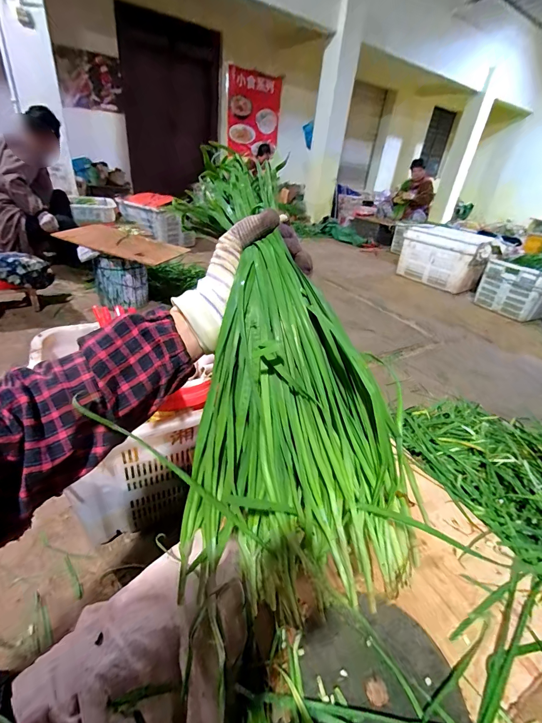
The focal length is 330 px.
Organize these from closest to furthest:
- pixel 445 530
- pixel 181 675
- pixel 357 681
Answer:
pixel 181 675
pixel 357 681
pixel 445 530

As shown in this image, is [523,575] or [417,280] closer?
[523,575]

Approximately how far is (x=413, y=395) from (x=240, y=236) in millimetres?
1193

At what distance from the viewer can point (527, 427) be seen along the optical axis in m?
0.843

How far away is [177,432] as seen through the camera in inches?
25.50

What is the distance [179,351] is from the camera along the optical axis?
30.3 cm

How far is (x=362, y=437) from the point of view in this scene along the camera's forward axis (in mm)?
296

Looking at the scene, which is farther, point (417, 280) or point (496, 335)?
point (417, 280)

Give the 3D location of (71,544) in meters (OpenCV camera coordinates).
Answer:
(-0.449, 0.411, 0.732)

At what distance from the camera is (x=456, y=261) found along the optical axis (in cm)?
219.6

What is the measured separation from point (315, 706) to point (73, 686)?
0.865 feet

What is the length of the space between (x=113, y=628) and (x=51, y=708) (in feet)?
0.233

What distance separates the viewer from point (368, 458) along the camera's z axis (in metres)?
0.291

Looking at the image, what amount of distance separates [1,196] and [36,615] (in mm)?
1910

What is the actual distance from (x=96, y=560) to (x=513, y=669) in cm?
75.2

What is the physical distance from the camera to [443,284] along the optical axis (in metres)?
2.298

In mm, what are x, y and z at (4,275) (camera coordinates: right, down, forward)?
(-1114, -359, 1360)

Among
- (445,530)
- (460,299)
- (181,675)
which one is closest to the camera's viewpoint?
(181,675)

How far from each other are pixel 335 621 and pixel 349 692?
72 mm

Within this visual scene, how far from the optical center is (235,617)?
1.405ft

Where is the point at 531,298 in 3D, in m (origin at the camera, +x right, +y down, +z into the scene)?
(1.512, -0.364, 1.891)

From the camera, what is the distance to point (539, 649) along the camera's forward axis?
1.443ft

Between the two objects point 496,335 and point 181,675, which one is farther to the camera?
point 496,335
